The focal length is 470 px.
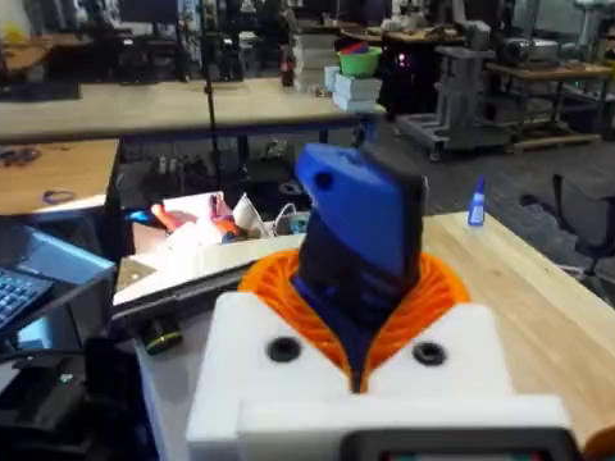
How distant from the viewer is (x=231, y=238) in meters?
0.987

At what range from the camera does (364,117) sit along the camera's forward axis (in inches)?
95.04

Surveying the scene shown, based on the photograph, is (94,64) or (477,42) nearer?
(94,64)

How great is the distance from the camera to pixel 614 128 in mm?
4604

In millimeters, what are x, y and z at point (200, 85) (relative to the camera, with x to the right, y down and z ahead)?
(-595, -817, 2673)

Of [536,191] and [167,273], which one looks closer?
[167,273]

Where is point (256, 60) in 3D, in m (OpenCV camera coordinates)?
(-0.337, -1.145, 3.178)

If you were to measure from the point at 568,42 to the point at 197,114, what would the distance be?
3.906 metres

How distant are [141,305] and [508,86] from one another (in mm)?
4834

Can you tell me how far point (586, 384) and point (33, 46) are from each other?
463.7cm

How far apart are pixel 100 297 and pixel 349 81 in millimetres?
1855

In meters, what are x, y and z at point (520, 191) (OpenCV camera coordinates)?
(1.560, -0.287, 3.318)

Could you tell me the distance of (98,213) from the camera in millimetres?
1308

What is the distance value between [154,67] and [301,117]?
4.147 ft

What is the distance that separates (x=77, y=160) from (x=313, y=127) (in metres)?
1.081

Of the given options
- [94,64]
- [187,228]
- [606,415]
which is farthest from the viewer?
[94,64]

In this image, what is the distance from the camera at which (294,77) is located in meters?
2.692

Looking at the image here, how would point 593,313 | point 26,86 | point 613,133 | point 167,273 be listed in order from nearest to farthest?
point 593,313, point 167,273, point 26,86, point 613,133

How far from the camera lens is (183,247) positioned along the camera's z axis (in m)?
0.973

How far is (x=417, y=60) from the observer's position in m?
4.427

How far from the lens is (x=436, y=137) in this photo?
12.593 ft

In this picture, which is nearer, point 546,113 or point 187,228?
point 187,228

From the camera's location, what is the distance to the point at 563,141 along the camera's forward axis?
4.201 metres
